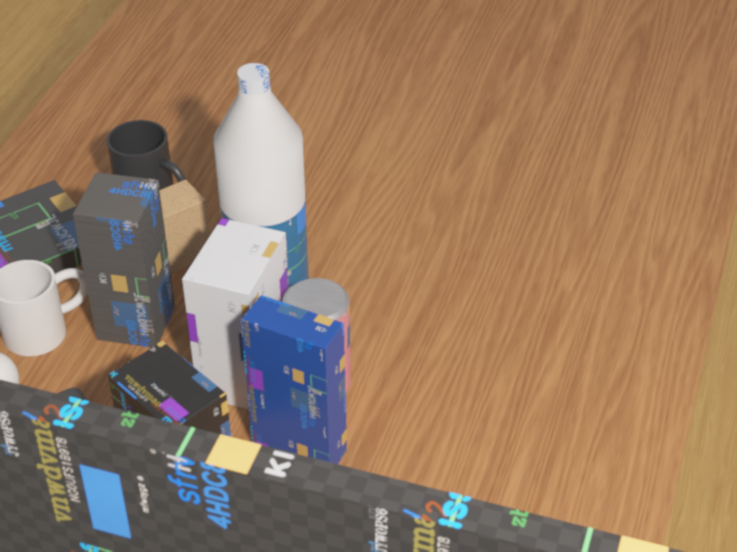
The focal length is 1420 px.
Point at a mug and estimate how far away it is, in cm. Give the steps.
Pixel: (38, 315)
Edge pixels: (43, 263), (43, 352)
Size in the image = 352 - 263 = 89 px
True size ≈ 9.5 cm
Depth = focal length × true size / size in the image = 1420 × 9.5 / 89 = 151.6 cm
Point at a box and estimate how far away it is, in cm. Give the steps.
Pixel: (125, 258)
Edge pixels: (83, 265), (168, 253)
Size in the image = √((168 - 83)² + (265 - 253)²) = 86 px
True size ≈ 9.3 cm
Depth = focal length × true size / size in the image = 1420 × 9.3 / 86 = 153.6 cm
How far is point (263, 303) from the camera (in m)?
1.314
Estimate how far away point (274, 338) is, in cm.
129.4
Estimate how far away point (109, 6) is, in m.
3.701
